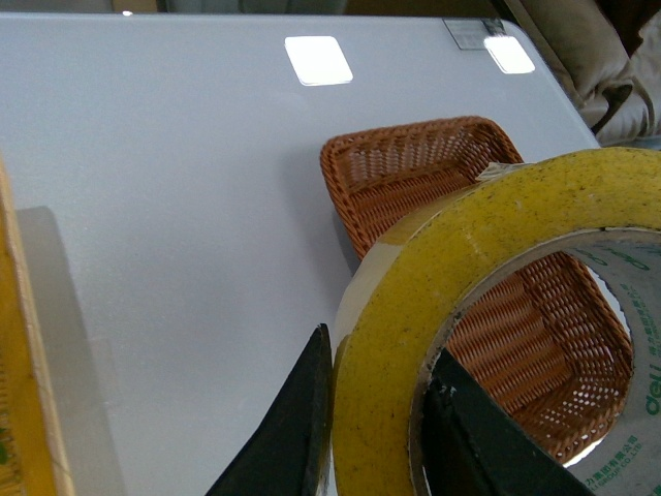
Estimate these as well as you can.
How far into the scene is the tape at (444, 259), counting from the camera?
~3 inches

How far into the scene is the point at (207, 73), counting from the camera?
~20 inches

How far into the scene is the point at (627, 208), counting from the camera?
~3 inches

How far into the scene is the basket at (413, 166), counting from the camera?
~19 inches

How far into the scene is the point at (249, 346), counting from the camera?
~15 inches

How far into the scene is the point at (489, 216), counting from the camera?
~3 inches

